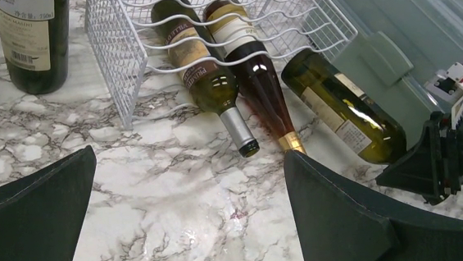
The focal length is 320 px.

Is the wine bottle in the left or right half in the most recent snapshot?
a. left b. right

b. right

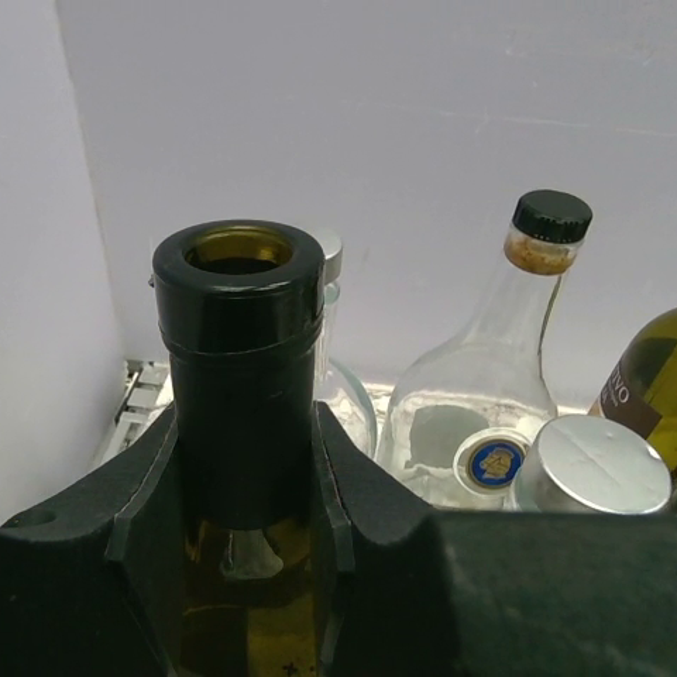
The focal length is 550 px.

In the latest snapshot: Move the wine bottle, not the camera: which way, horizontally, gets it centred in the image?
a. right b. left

a. right

